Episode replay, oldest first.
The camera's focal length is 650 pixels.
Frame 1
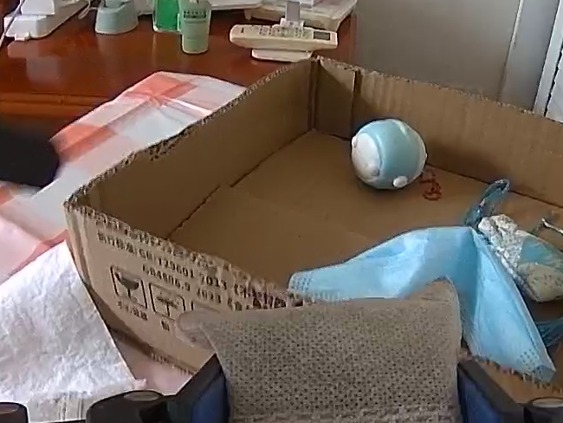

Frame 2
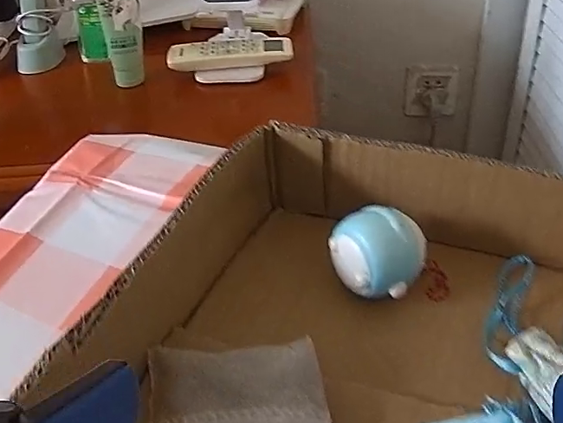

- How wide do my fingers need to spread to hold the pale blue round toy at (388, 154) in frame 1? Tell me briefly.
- Looks like 49 mm.
